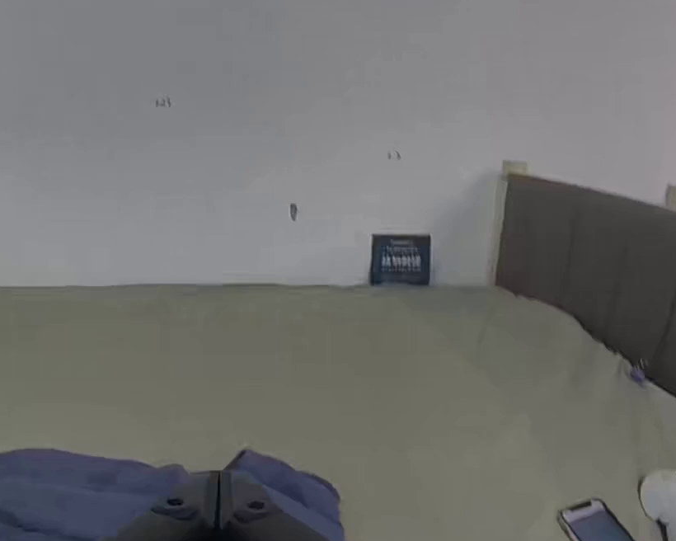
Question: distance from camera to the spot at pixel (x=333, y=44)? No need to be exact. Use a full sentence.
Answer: The depth of the spot at pixel (x=333, y=44) is 113cm.

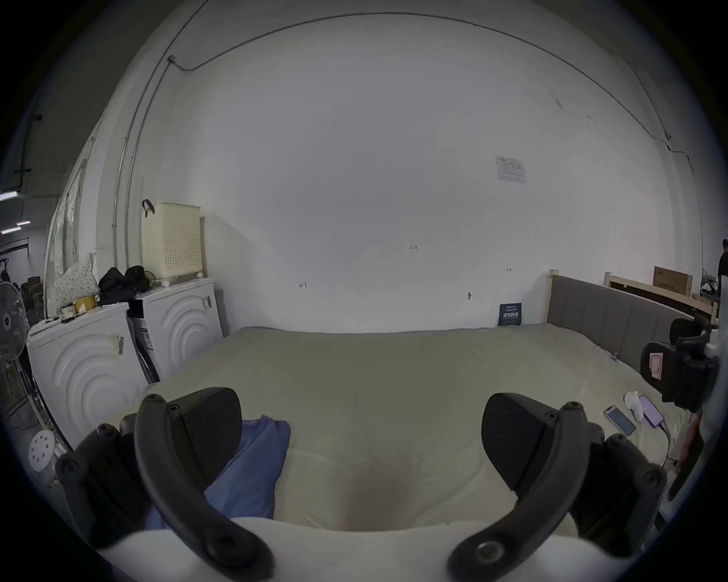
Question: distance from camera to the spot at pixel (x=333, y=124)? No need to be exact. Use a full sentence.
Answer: The depth of the spot at pixel (x=333, y=124) is 102cm.

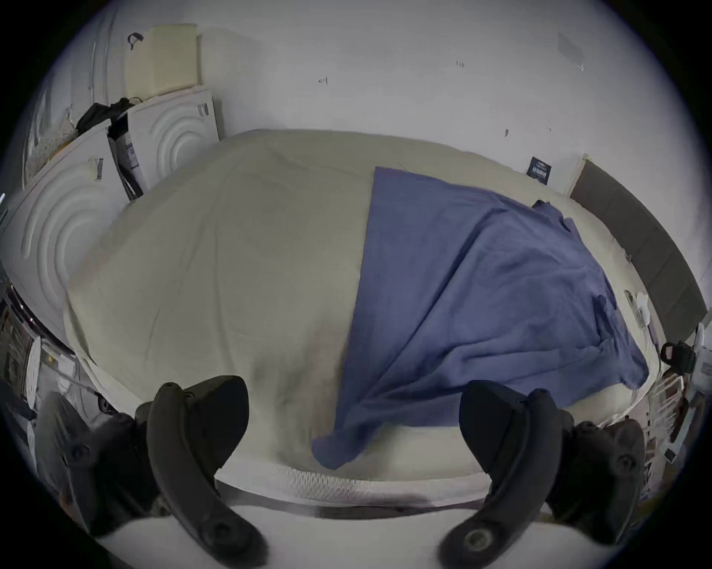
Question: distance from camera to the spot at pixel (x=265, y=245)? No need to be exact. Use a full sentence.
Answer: The depth of the spot at pixel (x=265, y=245) is 24cm.

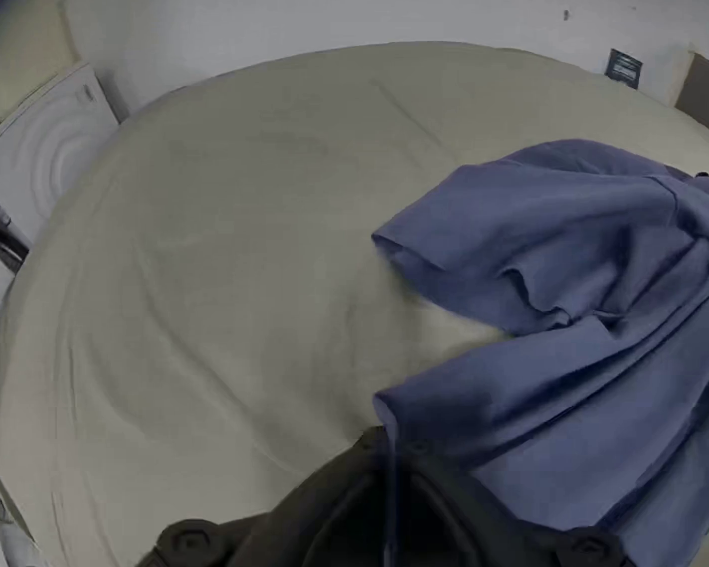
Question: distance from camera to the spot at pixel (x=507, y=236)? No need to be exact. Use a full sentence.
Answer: The depth of the spot at pixel (x=507, y=236) is 13cm.

